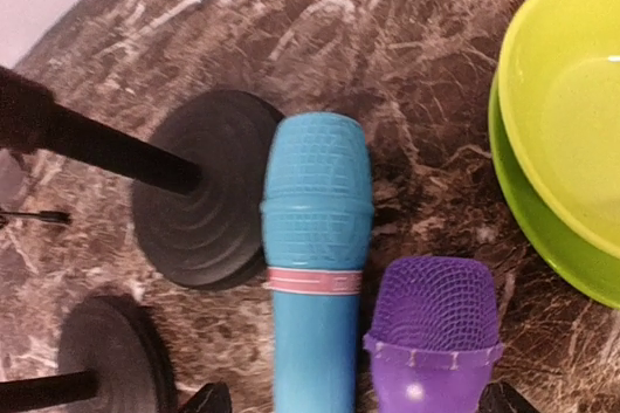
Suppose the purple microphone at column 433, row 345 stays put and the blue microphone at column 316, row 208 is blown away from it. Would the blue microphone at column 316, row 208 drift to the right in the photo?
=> No.
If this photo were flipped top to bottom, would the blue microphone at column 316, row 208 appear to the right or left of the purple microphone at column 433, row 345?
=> Left.
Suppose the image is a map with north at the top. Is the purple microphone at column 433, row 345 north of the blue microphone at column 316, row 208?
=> No.
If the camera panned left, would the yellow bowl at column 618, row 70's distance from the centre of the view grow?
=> Yes.
